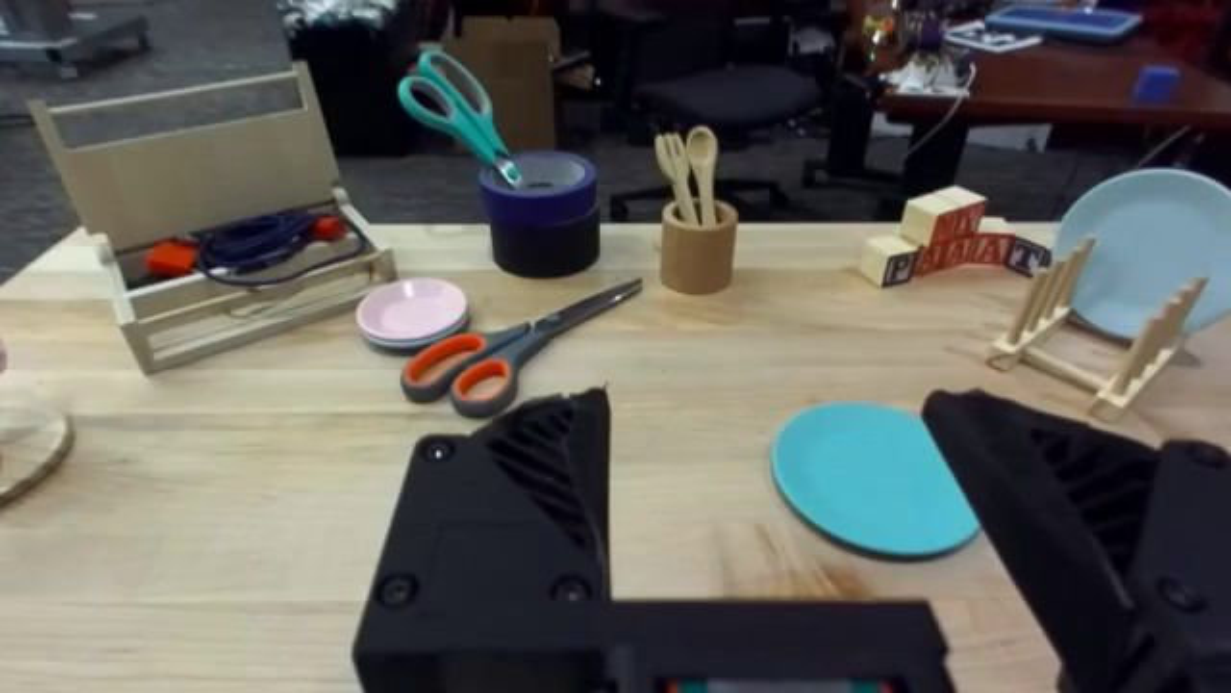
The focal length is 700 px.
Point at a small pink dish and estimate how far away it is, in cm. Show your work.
Location: (412, 308)
Endpoints: (356, 315), (467, 303)
Apparent size = √((467 − 356)² + (315 − 303)²) = 112 px
Physical size ≈ 8.0 cm
Distance from the camera = focal length × physical size / apparent size = 700 × 8.0 / 112 = 50.0 cm
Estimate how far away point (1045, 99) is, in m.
1.30
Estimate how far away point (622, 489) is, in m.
0.39
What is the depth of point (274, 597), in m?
0.34
